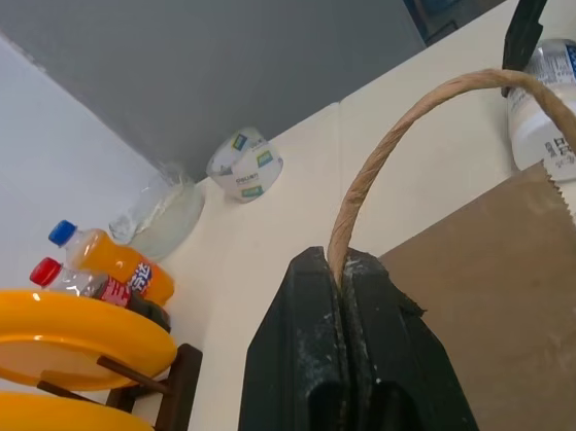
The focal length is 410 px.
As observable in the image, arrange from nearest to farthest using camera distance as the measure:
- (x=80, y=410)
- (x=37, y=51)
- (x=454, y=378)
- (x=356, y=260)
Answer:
(x=454, y=378) → (x=356, y=260) → (x=80, y=410) → (x=37, y=51)

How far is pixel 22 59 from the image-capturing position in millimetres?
671

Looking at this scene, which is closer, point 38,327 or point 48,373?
point 38,327

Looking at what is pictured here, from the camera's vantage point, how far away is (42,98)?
67.3 centimetres

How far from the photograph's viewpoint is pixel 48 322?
0.301 m

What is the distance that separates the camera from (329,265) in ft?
0.269

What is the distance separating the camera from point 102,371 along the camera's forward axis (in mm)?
376

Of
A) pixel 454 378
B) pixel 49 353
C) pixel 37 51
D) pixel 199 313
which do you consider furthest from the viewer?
pixel 37 51

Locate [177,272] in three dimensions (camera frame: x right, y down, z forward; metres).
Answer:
(-0.153, 0.079, 0.570)

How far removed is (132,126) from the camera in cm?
76.4

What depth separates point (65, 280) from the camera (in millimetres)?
419

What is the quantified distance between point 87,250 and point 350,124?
0.353 meters

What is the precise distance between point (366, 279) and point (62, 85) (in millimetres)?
788

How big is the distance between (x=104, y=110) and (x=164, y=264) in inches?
12.99

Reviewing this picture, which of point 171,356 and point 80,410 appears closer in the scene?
point 80,410

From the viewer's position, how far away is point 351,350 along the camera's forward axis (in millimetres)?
64

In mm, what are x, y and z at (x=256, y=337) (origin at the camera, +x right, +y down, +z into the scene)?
(-5, 21, 68)

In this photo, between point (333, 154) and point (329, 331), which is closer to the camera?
point (329, 331)

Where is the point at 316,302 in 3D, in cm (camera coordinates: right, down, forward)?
(0.5, 1.5, 7.0)

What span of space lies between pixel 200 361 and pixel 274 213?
7.57 inches

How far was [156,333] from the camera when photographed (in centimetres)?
35.1

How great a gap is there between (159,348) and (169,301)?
174 mm

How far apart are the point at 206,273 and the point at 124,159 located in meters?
0.361
